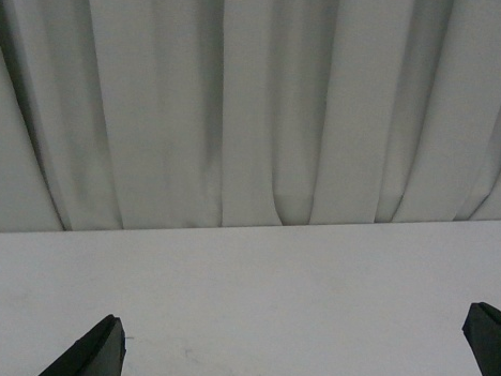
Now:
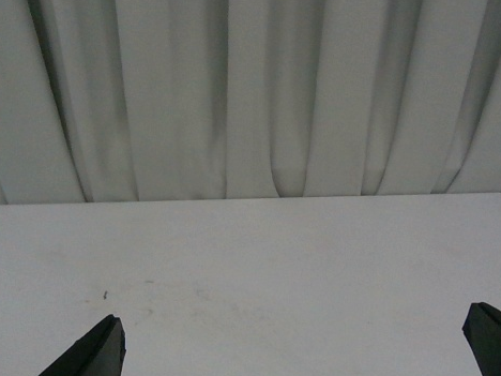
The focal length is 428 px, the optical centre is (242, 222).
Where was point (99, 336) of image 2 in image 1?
on the gripper
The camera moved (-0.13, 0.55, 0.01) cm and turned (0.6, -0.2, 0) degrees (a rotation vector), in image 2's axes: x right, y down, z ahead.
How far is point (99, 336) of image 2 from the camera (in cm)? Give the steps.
Match in image 1: it moves with the camera, so can't triangulate
Depth by eye ~ 9.1 cm
